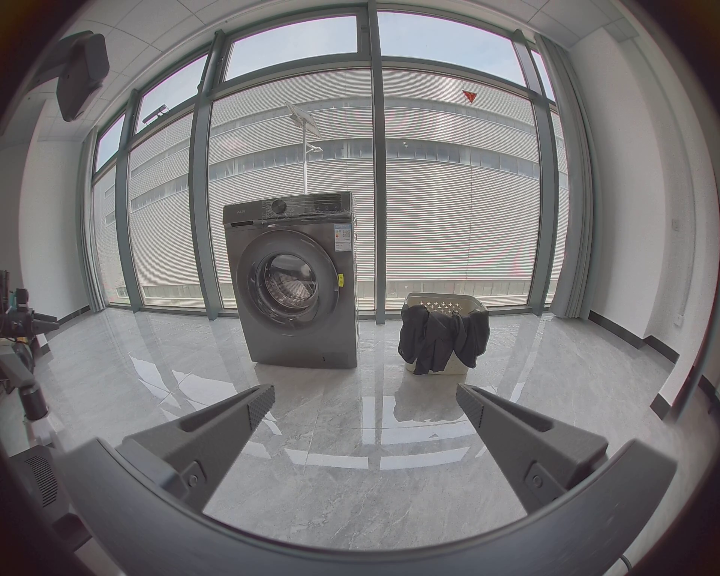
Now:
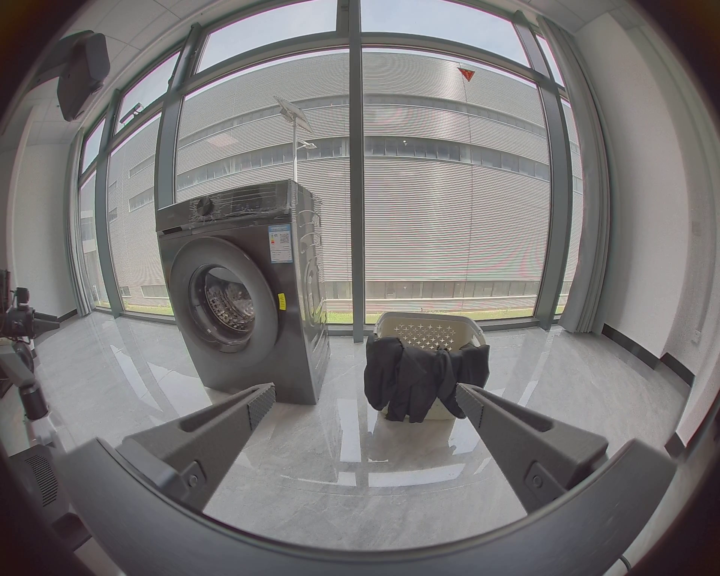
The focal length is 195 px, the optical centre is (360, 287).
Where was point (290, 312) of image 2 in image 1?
[346, 288]
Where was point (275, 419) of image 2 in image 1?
[324, 381]
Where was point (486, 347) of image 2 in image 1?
[486, 311]
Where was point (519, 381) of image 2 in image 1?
[514, 351]
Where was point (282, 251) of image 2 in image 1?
[344, 243]
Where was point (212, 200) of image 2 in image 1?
[285, 202]
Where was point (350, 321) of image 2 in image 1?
[372, 307]
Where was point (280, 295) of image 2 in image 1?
[340, 275]
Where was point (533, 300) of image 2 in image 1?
[526, 290]
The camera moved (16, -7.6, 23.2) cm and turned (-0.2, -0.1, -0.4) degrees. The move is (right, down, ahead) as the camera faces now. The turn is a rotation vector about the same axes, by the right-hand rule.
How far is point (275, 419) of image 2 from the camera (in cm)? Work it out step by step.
Same point in image 1: (324, 381)
Lens distortion: too large to triangulate
Estimated depth ~ 64.9 cm
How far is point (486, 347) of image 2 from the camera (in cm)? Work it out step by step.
Same point in image 1: (486, 311)
Lens distortion: too large to triangulate
Estimated depth ~ 51.2 cm
